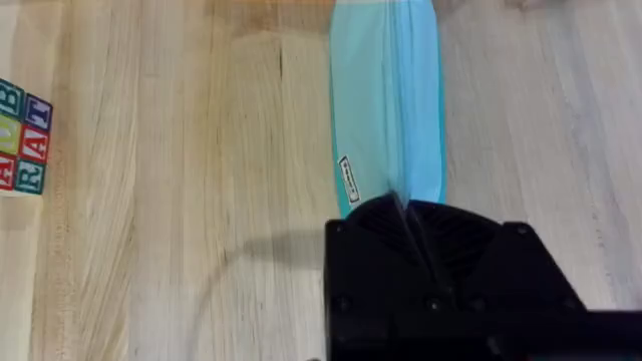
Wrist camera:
Depth to pixel (15, 313), please. -> I'd say 31.6 centimeters.
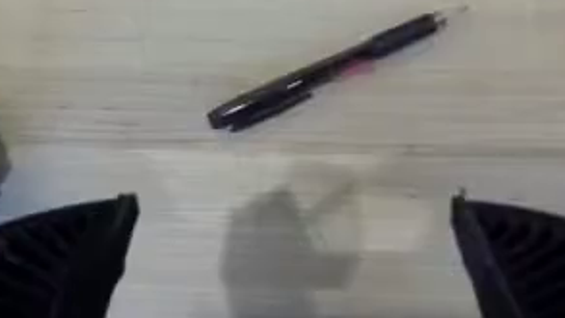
Depth to pixel (139, 238), please. -> I'd say 37.8 centimeters.
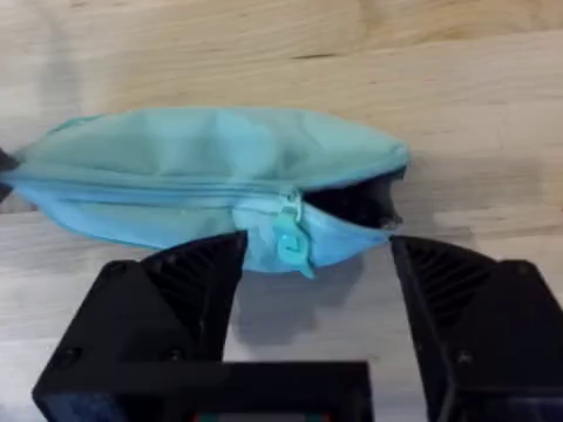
Depth to pixel (307, 124), please. -> I'd say 24.1 centimeters.
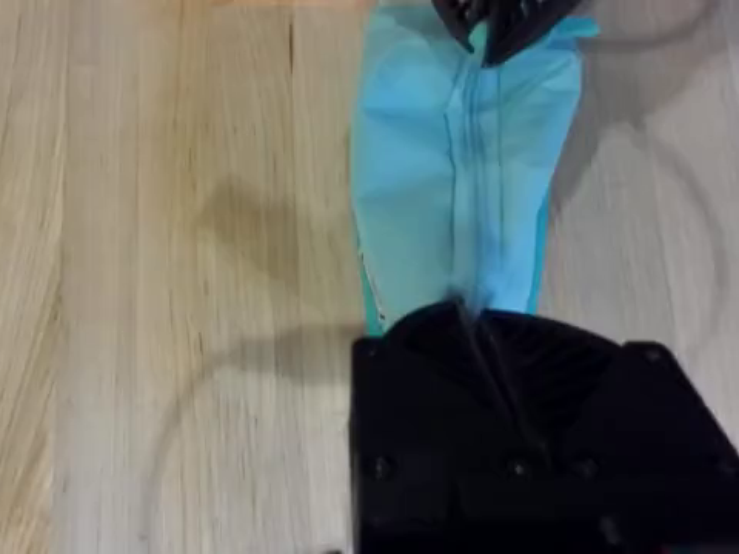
Depth to pixel (279, 434), please. -> I'd say 28.2 centimeters.
